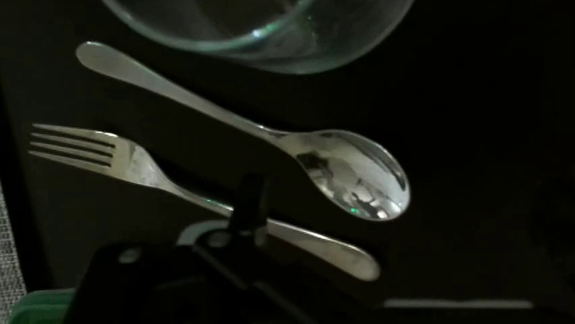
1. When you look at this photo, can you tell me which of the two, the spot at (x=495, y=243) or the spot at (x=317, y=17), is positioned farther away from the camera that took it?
the spot at (x=495, y=243)
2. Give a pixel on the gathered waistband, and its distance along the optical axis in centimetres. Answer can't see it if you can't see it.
can't see it
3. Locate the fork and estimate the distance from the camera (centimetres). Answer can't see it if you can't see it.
(x=316, y=242), 23.3cm
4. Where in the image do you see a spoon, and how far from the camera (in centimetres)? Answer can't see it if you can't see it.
(x=351, y=176), 21.1cm
